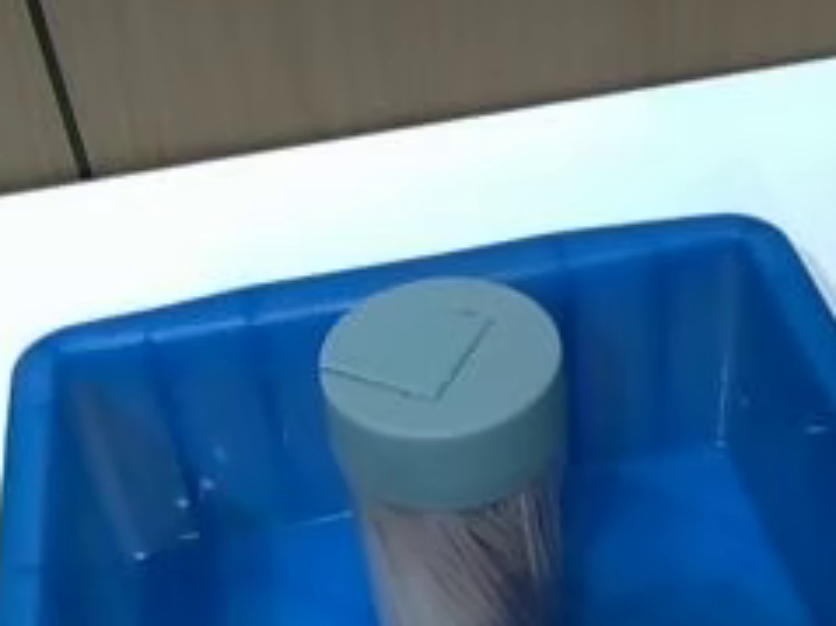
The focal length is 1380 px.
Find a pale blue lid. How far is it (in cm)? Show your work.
Location: (442, 375)
Endpoints: (327, 395), (564, 395)
Size in the image = 564 - 327 = 237 px
Physical size: about 4.6 cm
Depth = focal length * physical size / size in the image = 1380 * 4.6 / 237 = 26.8 cm
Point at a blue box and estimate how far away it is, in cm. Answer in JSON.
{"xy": [774, 568], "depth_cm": 32.8}
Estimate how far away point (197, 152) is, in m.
0.49
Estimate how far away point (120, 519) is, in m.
0.32
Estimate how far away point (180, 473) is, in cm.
32.7
